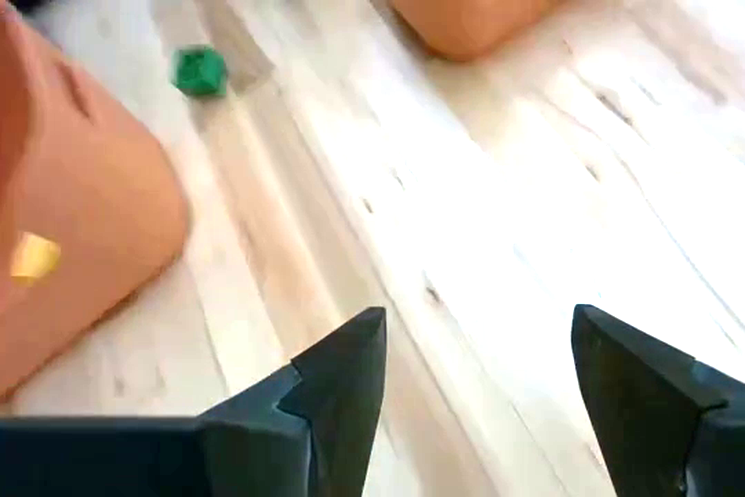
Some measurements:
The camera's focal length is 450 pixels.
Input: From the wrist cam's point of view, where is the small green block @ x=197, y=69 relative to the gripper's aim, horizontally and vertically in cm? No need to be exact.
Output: 20 cm to the left and 7 cm up.
